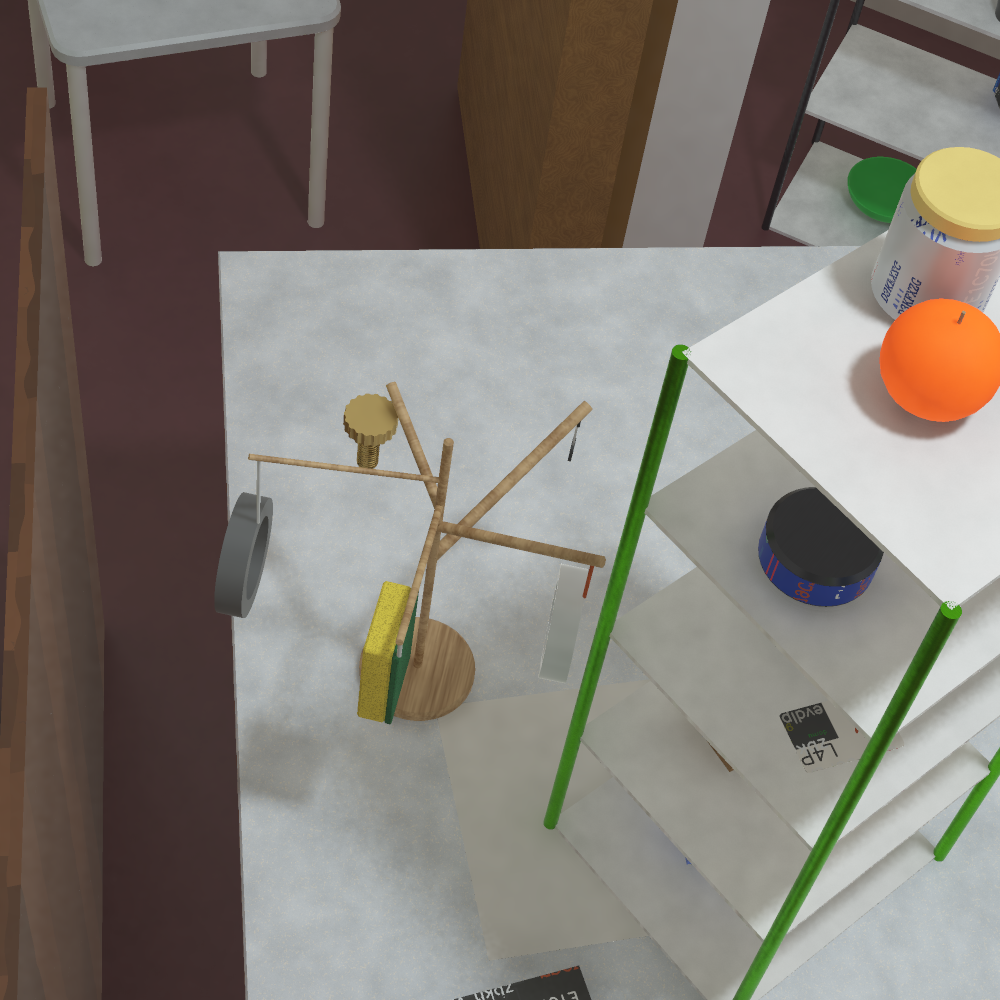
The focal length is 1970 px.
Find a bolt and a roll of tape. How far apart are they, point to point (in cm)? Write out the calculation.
Bolt: at (370, 426), depth ≈ 171.7 cm
Roll of tape: at (563, 623), depth ≈ 167.7 cm
Offset across the image ≈ 23.8 cm
Depth offset = 171.7 - 167.7 = 4.0 cm
Distance = √(offset across the image² + depth offset²) = √(23.8² + 4.0²) = 24.1 cm
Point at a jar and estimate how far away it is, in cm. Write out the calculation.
Location: (943, 234)
Edges: (935, 151), (935, 298)
Apparent span = 298 - 151 = 147 px
True span ≈ 9.5 cm
Depth = focal length × true span / apparent span = 1970 × 9.5 / 147 = 127.3 cm
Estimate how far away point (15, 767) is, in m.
1.562
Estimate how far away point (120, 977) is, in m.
2.537
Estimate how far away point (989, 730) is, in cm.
195.4
